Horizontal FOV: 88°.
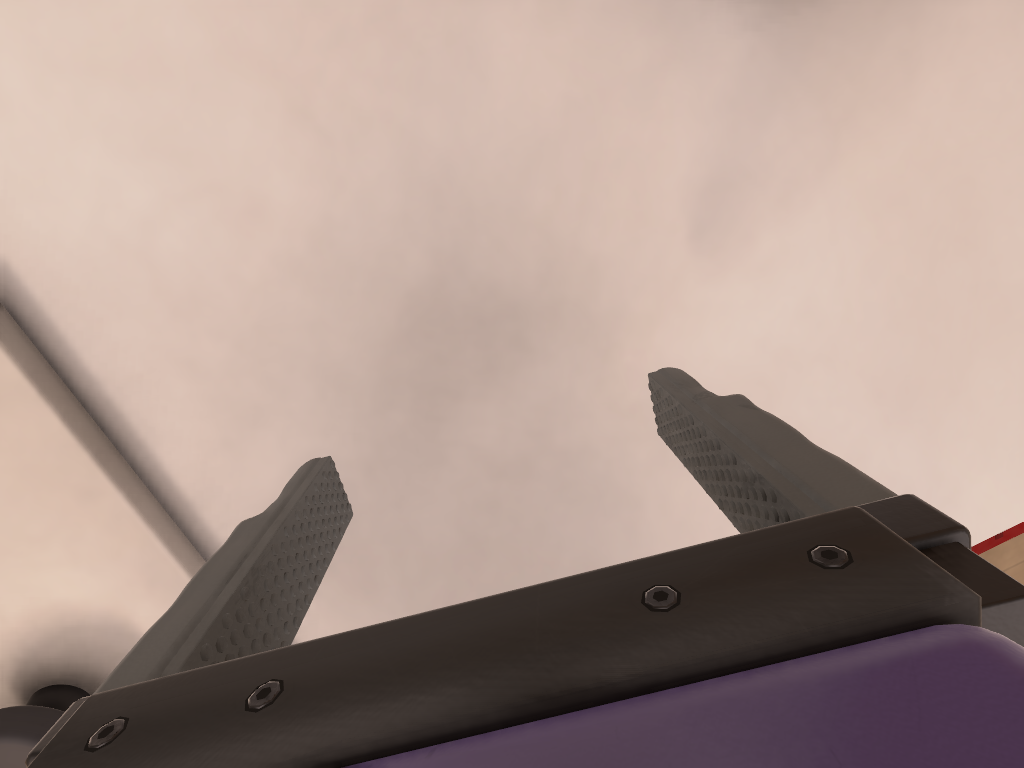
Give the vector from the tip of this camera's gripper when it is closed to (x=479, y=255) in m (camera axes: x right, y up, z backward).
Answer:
(-0.008, 0.074, -0.034)

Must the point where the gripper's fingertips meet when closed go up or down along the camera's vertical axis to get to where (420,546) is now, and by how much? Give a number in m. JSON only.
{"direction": "down", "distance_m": 0.057}

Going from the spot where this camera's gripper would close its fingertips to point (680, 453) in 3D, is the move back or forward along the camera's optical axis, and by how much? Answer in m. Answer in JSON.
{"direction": "back", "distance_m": 0.024}

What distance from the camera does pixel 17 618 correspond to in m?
0.216

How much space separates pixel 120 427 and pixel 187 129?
0.119m

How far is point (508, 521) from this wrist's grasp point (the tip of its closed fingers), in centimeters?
9.0

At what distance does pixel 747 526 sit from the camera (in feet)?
0.385

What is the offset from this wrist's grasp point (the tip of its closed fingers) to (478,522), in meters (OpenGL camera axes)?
(-0.011, -0.046, -0.074)

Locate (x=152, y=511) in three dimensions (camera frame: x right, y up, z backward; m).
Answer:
(-0.148, -0.053, -0.219)

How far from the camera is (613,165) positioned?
0.217 metres

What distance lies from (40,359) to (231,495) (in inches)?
3.37

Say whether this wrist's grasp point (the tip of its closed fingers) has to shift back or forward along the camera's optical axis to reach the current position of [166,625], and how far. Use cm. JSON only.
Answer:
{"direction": "back", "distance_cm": 7.8}

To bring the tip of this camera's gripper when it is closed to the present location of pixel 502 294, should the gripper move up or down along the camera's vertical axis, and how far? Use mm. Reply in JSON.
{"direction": "up", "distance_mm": 59}

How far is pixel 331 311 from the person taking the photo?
8.46 inches

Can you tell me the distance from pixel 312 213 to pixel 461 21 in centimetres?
8.8

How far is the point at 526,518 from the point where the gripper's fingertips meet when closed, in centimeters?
9.1

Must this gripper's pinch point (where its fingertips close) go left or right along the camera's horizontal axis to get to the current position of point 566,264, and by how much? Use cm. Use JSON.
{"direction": "right", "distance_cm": 2.9}

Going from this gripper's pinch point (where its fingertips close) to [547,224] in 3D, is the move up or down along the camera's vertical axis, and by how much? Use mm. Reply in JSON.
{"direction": "up", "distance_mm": 87}

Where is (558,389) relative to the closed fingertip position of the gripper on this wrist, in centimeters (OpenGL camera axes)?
(2.7, 1.9, -5.9)

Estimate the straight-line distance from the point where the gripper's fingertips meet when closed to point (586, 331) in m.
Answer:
0.079
